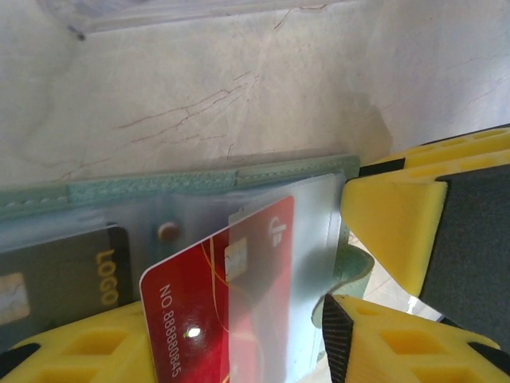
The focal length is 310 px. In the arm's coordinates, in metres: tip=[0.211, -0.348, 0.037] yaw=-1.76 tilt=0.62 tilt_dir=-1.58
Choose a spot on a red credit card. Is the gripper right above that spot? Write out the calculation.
Red credit card: pixel (239, 303)
Where the gripper would land: (242, 300)
Gap right in the image: about -0.001 m
Gap up in the image: about 0.000 m
Image right, in the arm's axes = (cos(yaw), sin(yaw)) = (cos(-1.76), sin(-1.76)) = (-0.188, -0.982)
Image up, in the arm's axes = (-sin(yaw), cos(yaw)) = (0.982, -0.188)
Move = gap right * image right + gap up * image up = -0.001 * (-0.188, -0.982) + 0.000 * (0.982, -0.188) = (0.000, 0.001) m
Goal = tip + move = (0.211, -0.348) + (0.000, 0.001) = (0.211, -0.347) m
Distance to move = sqrt(0.000^2 + 0.001^2) = 0.001 m
Lined up (within 0.02 m)? 0.001 < 0.02, so yes
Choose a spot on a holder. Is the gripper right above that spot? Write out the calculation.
Holder: pixel (159, 191)
Where the gripper would land: (242, 300)
Gap right in the image: about -0.018 m
Gap up in the image: about 0.036 m
Image right, in the arm's axes = (cos(yaw), sin(yaw)) = (cos(-1.76), sin(-1.76)) = (-0.188, -0.982)
Image up, in the arm's axes = (-sin(yaw), cos(yaw)) = (0.982, -0.188)
Move = gap right * image right + gap up * image up = -0.018 * (-0.188, -0.982) + 0.036 * (0.982, -0.188) = (0.039, 0.011) m
Goal = tip + move = (0.211, -0.348) + (0.039, 0.011) = (0.250, -0.337) m
Distance to move = sqrt(0.039^2 + 0.011^2) = 0.041 m
Lined up (within 0.02 m)? 0.041 >= 0.02, so no
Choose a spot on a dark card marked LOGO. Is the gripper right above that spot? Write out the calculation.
Dark card marked LOGO: pixel (72, 280)
Where the gripper would land: (242, 300)
Gap right in the image: about -0.042 m
Gap up in the image: about 0.019 m
Image right, in the arm's axes = (cos(yaw), sin(yaw)) = (cos(-1.76), sin(-1.76)) = (-0.188, -0.982)
Image up, in the arm's axes = (-sin(yaw), cos(yaw)) = (0.982, -0.188)
Move = gap right * image right + gap up * image up = -0.042 * (-0.188, -0.982) + 0.019 * (0.982, -0.188) = (0.027, 0.038) m
Goal = tip + move = (0.211, -0.348) + (0.027, 0.038) = (0.238, -0.310) m
Distance to move = sqrt(0.027^2 + 0.038^2) = 0.047 m
Lined up (within 0.02 m)? 0.047 >= 0.02, so no
